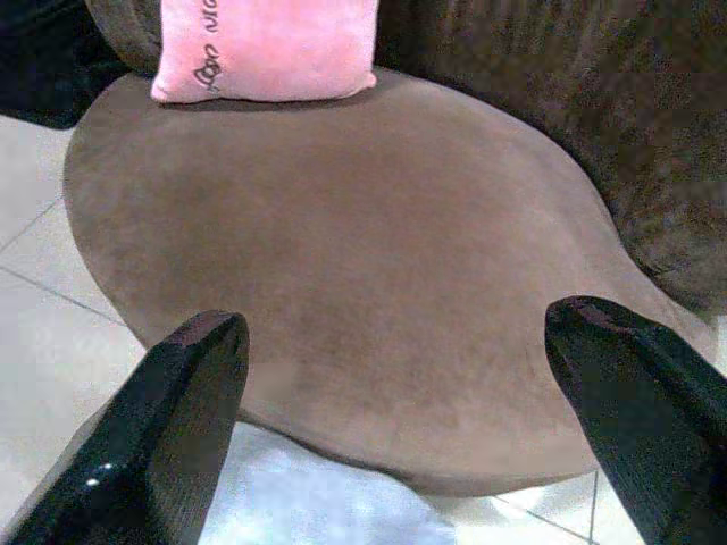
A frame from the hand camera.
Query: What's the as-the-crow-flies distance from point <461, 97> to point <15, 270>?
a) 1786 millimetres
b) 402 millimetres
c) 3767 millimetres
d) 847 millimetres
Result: d
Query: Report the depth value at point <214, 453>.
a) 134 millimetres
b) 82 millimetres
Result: b
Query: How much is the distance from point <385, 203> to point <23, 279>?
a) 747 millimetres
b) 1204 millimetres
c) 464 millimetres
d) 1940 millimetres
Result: a
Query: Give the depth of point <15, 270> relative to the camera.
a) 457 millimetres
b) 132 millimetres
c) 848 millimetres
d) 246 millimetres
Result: c
